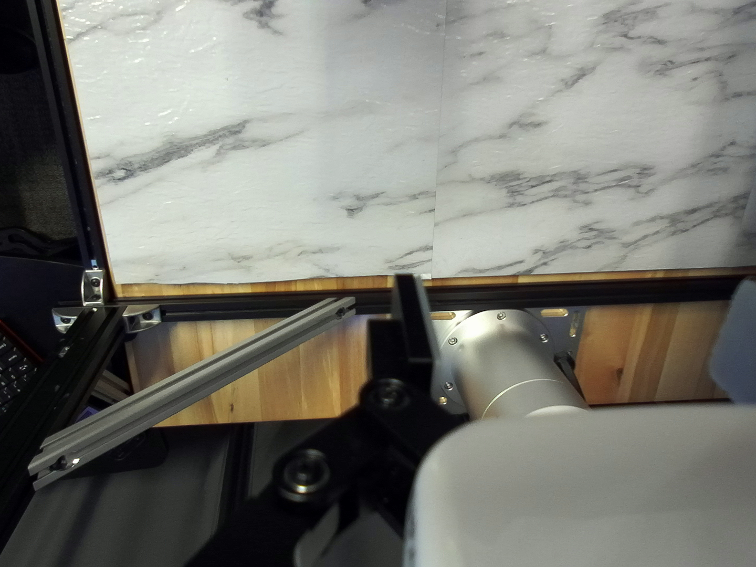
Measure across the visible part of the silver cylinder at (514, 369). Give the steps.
True size ≈ 9.3 cm
Edge pixels: (462, 399), (550, 350)
Size in pixels = √((550 - 462)² + (399 - 350)²) = 101 px
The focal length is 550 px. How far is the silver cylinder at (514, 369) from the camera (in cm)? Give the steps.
Depth = focal length × true size / size in pixels = 550 × 9.3 / 101 = 50.6 cm
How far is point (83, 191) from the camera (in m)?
0.493
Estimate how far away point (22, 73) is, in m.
1.257
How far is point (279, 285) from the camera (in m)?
0.543
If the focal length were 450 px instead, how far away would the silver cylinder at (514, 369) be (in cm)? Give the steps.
Depth = focal length × true size / size in pixels = 450 × 9.3 / 101 = 41.4 cm
